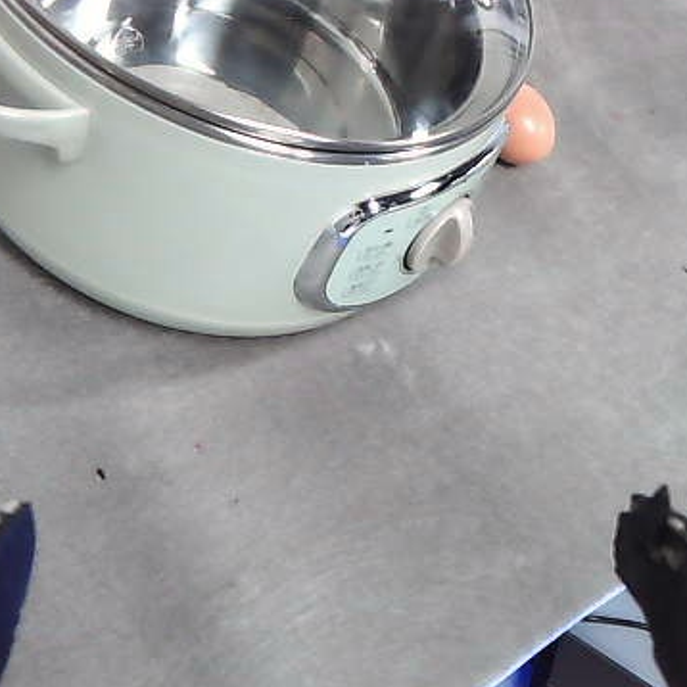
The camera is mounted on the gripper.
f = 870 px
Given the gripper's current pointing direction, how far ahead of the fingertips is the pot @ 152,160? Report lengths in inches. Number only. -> 7.6
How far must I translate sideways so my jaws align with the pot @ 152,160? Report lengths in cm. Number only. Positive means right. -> -6.2
